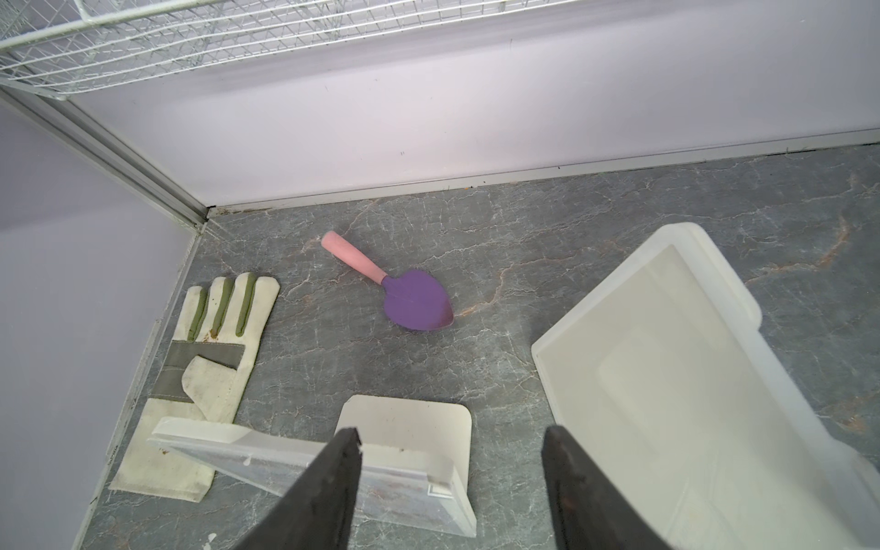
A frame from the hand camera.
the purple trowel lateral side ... Left.
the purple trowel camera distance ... 39.5 cm.
